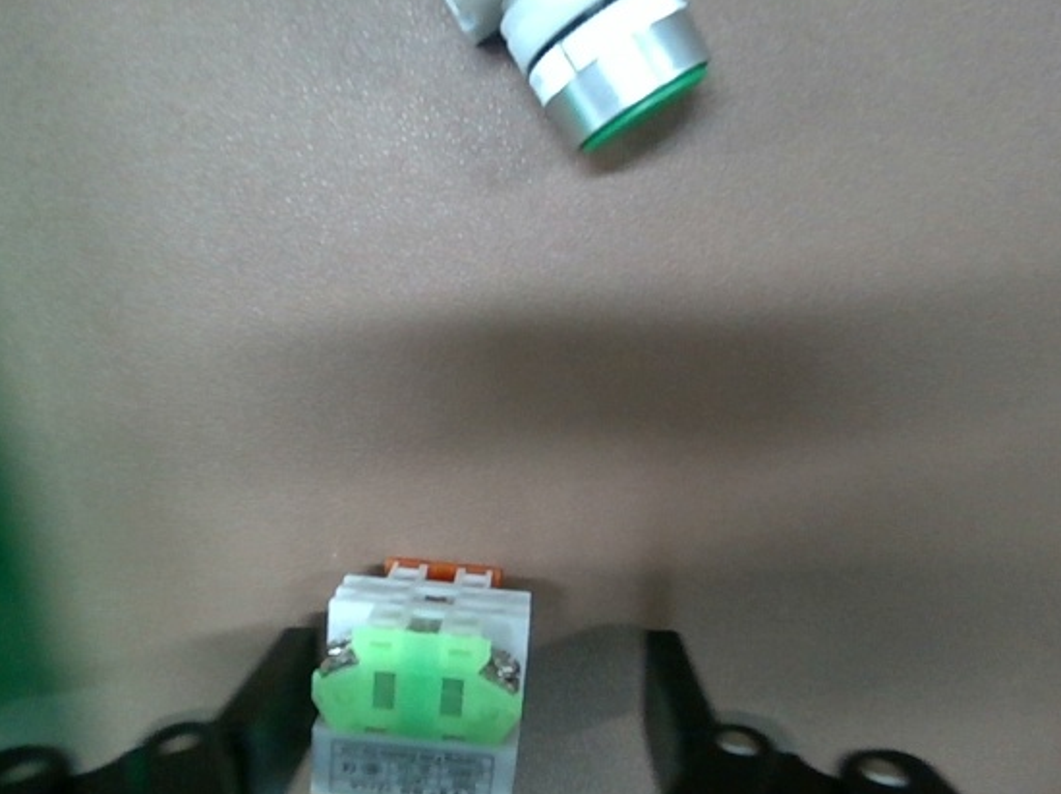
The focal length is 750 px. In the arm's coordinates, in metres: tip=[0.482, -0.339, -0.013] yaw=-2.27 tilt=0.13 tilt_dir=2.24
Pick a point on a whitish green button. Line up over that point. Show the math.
Whitish green button: pixel (416, 708)
Going straight down, the gripper lands at: (480, 662)
Error right in the picture ≈ -0.008 m
Error up in the picture ≈ 0.011 m, ignoring height (the point only appears below the landing spot because of the viewpoint)
Picture right, in the arm's axes = (cos(yaw), sin(yaw)) = (cos(-2.27), sin(-2.27)) = (-0.644, -0.765)
Picture up, in the arm's axes = (-sin(yaw), cos(yaw)) = (0.765, -0.644)
Move = error right × picture right + error up × picture up = -0.008 × (-0.644, -0.765) + 0.011 × (0.765, -0.644) = (0.014, -0.001) m
Target = tip + move = (0.482, -0.339) + (0.014, -0.001) = (0.496, -0.340) m
Length of the move = √(0.014² + (-0.001)²) = 0.014 m
Lined up to begin with (within 0.02 m)? 0.014 < 0.02, so yes
